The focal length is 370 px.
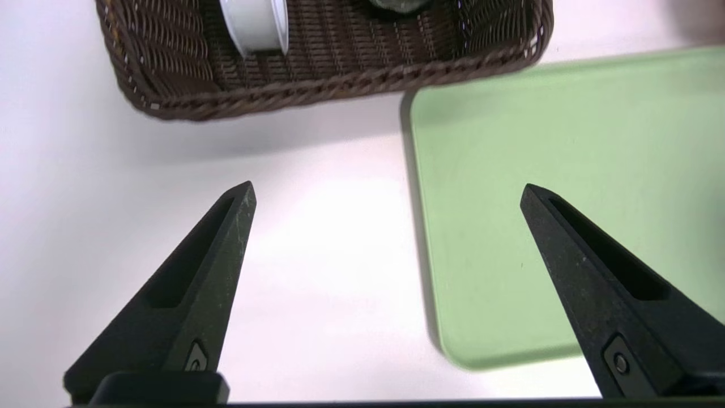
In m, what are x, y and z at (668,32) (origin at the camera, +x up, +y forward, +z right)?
(0.170, 0.353, 0.299)

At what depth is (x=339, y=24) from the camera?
334mm

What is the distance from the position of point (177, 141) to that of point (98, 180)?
82mm

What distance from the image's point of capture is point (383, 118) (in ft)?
1.131

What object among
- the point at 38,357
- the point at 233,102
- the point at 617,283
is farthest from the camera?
the point at 38,357

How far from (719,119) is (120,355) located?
49.3 centimetres

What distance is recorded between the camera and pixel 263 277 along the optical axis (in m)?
0.337

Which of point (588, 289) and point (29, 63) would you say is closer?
point (588, 289)

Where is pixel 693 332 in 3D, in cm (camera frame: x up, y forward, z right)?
(-2.4, 6.8, 6.2)

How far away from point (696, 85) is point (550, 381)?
12.45 inches

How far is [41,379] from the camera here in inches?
12.98

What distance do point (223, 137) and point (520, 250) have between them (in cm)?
29.7

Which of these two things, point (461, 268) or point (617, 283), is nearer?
point (617, 283)

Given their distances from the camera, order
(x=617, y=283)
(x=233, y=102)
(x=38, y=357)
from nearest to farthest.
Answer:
(x=617, y=283)
(x=233, y=102)
(x=38, y=357)

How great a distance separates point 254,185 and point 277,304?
0.368ft

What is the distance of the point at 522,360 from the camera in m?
0.336

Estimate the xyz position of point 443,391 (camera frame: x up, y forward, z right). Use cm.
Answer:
(-17.1, 33.6, 7.6)

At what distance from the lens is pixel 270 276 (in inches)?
13.27

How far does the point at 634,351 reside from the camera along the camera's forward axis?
0.240 ft

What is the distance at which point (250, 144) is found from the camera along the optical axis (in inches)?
13.45

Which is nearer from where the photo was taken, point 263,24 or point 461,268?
point 263,24

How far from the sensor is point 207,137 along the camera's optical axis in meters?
0.341
